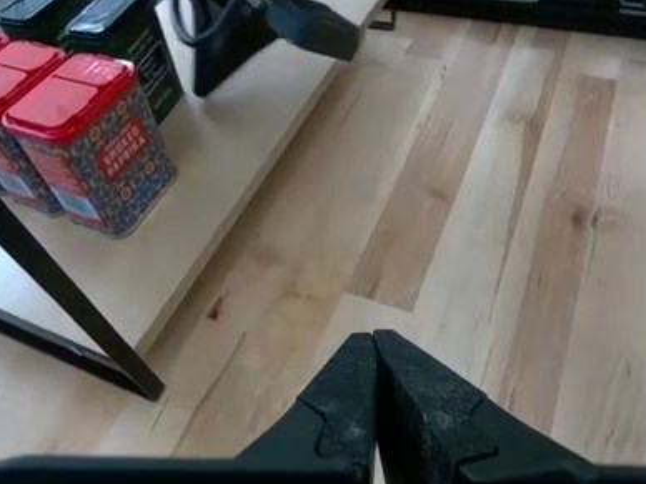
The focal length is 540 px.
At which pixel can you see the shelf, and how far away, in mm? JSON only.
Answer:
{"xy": [222, 208], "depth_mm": 331}

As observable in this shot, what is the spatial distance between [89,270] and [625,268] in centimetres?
32.0

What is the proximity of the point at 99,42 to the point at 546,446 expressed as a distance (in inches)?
13.26

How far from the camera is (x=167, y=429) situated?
0.954 ft

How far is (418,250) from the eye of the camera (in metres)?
0.35

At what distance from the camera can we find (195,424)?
0.956 ft

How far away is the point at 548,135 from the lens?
0.41 m

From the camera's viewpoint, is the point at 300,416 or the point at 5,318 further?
the point at 5,318

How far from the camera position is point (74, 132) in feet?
0.88

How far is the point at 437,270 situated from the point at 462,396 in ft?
0.89

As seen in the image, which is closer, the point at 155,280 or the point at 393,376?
the point at 393,376

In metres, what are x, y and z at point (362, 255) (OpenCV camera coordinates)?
(0.026, 0.009, 0.354)

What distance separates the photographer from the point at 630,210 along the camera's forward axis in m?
0.36

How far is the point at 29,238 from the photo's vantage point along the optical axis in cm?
18.8

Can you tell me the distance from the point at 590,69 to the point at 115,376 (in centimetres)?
43.3

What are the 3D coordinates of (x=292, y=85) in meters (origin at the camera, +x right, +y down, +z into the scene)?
(-0.023, -0.115, 0.403)

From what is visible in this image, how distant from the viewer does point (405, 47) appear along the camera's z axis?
1.632ft
